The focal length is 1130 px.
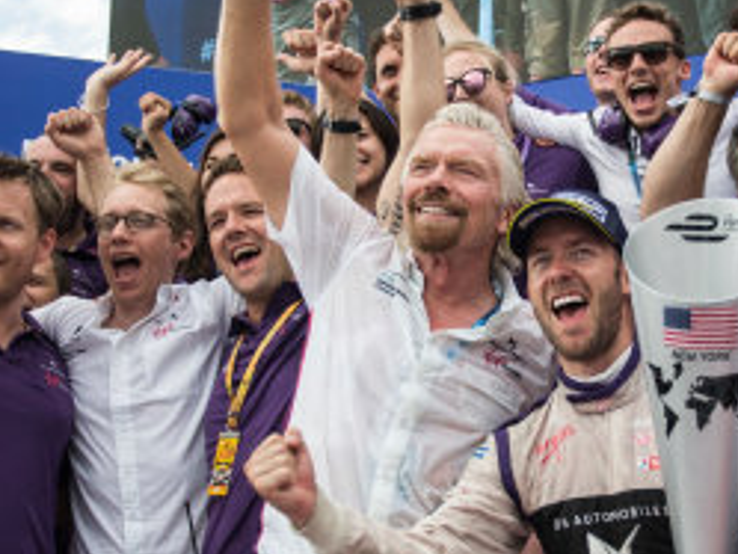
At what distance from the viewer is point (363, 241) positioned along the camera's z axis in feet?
10.1

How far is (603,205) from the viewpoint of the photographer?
264 centimetres

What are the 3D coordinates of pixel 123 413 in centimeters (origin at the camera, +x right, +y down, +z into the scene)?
(-72, 41, 349)

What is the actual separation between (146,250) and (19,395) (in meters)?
0.65

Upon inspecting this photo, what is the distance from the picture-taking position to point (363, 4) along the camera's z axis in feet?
52.0

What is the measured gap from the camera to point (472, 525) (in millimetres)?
2402

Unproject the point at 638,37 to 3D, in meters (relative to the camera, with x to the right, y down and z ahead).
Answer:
(0.94, -0.84, 3.85)

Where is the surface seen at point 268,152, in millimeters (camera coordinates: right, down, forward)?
(-254, -323, 3041)

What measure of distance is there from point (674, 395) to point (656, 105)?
2392 millimetres

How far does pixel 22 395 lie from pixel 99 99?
92.0 inches

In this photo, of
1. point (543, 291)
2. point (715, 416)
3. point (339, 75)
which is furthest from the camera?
point (339, 75)

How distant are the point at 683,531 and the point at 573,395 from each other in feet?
2.68

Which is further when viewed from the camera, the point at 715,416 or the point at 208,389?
the point at 208,389

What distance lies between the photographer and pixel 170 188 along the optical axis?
13.3ft

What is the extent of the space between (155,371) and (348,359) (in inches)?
35.8

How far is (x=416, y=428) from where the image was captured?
2.72m

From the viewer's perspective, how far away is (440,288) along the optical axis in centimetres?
292

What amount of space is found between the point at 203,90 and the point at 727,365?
726cm

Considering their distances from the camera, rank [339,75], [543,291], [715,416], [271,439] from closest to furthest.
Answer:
1. [715,416]
2. [271,439]
3. [543,291]
4. [339,75]

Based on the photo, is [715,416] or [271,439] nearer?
[715,416]

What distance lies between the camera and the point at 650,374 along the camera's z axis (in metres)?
1.66

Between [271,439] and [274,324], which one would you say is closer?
[271,439]

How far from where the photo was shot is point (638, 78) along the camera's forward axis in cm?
382
